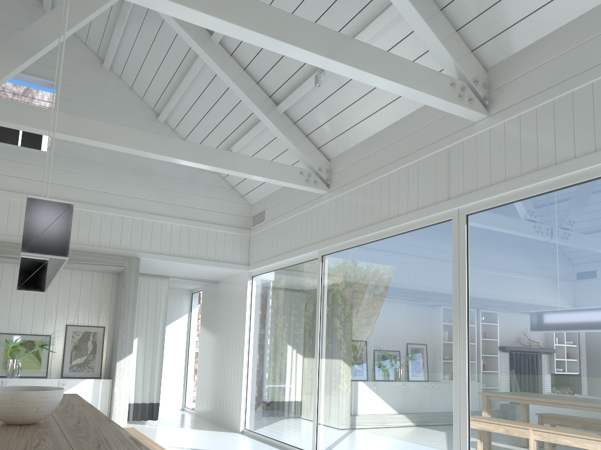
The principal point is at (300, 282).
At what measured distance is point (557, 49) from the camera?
355 cm

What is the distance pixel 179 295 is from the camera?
1053 centimetres

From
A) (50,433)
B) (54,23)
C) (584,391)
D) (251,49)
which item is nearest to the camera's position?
(50,433)

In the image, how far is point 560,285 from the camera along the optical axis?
3394 mm

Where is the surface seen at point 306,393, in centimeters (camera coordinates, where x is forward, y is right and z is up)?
(619, 7, -134)

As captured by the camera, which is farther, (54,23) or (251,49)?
(251,49)

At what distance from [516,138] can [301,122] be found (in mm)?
2716

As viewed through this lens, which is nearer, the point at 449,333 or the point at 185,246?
the point at 449,333

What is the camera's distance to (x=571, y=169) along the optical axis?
3365 millimetres

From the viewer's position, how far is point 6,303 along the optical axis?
6633 millimetres

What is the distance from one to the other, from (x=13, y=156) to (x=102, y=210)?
122cm

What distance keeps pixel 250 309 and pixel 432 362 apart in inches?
158

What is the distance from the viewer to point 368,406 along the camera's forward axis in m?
5.05

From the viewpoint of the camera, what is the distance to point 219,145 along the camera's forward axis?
24.2 ft

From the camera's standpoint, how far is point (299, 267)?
6681mm

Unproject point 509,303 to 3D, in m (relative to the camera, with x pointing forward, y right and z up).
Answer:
(3.73, 1.51, -0.16)

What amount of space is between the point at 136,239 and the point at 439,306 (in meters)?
4.53

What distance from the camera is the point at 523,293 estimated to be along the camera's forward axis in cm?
364

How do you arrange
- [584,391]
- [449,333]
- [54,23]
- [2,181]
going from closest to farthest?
1. [584,391]
2. [449,333]
3. [54,23]
4. [2,181]

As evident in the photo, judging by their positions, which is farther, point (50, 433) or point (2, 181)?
point (2, 181)

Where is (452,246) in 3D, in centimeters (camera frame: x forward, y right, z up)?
(426, 125, 29)

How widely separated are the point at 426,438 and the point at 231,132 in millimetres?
4562

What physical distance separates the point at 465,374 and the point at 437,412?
1.48 ft
